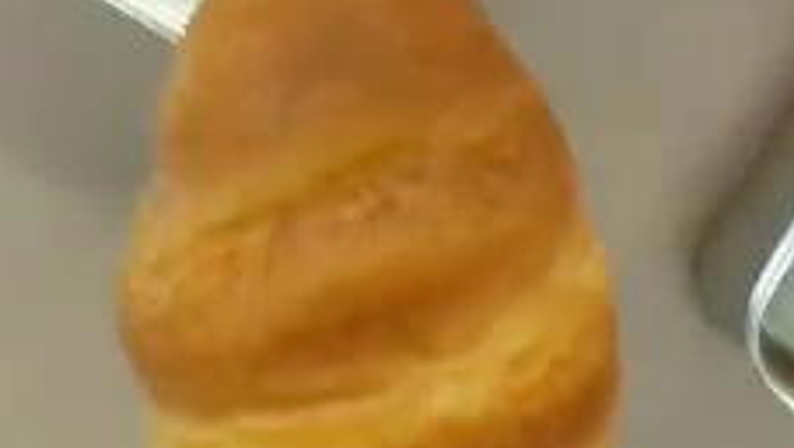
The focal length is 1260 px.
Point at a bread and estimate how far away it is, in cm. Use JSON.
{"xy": [369, 292], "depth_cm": 10.4}
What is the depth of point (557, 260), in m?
0.111
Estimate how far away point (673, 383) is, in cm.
40.9
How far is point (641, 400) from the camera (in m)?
0.408
